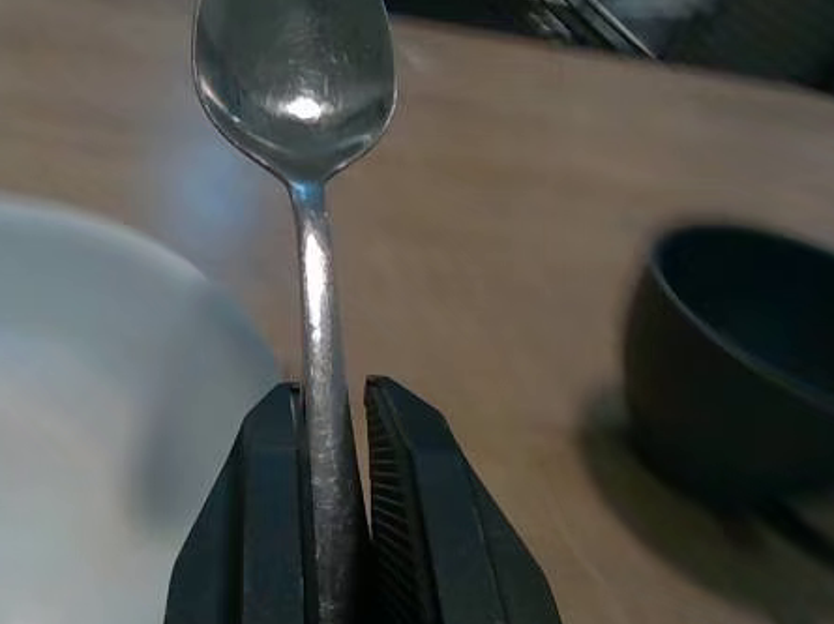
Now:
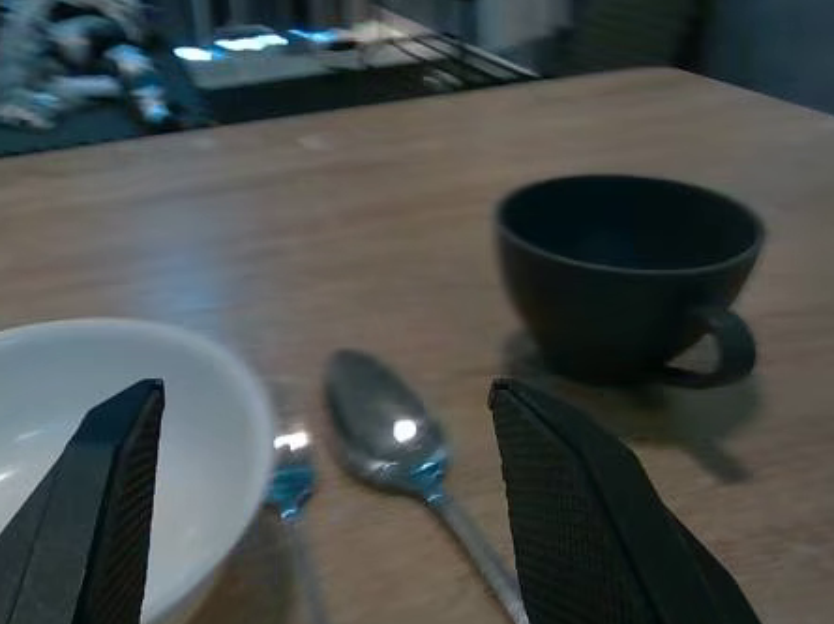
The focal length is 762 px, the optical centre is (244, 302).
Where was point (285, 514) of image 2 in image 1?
hidden
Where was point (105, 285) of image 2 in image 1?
[134, 160]
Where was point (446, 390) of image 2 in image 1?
[498, 437]
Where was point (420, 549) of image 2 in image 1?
out of view
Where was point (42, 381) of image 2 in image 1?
[15, 278]
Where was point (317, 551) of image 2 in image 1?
out of view
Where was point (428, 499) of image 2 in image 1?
hidden
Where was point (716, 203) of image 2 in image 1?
out of view
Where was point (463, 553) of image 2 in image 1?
out of view
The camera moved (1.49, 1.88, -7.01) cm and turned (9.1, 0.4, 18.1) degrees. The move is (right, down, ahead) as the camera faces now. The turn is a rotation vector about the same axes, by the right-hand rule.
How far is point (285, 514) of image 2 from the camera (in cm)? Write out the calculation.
Match in image 1: hidden, so can't triangulate
Depth ≈ 25.3 cm
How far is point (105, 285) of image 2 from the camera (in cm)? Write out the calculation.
Match in image 1: (134, 160)
Lens distortion: small
Without the rotation = (134, 160) rotated by (-9.1, -0.4, -18.1) degrees = (111, 322)
Parallax in y = 322 - 285 = 37 px
Pixels from centre = 322 - 302 = 20 px
Depth = (focal length · move down - pixels from centre · move ahead) / parallax = (762 · 1.88 - 20 · (-7.01)) / 37 = (1432.56 - (-140.2)) / 37 = 1572.76 / 37 = 42.5 cm
